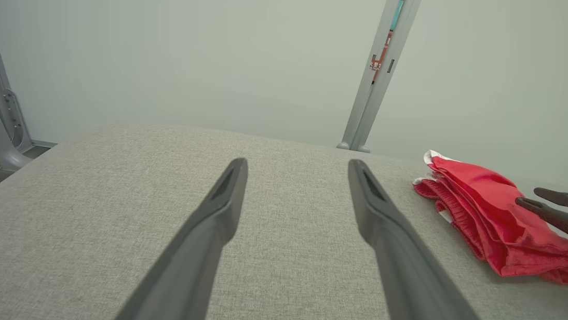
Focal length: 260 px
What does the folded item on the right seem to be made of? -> Cloth
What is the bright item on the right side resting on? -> A grey fabric-like surface
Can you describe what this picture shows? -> A gripper's two grey fingers reach over a light grey surface with a folded red cloth on the right, in front of a pale background with a metal post.
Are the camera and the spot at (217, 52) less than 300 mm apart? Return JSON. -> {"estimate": false}
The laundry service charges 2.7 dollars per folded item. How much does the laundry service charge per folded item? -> It charges 2.7 dollars per folded item.
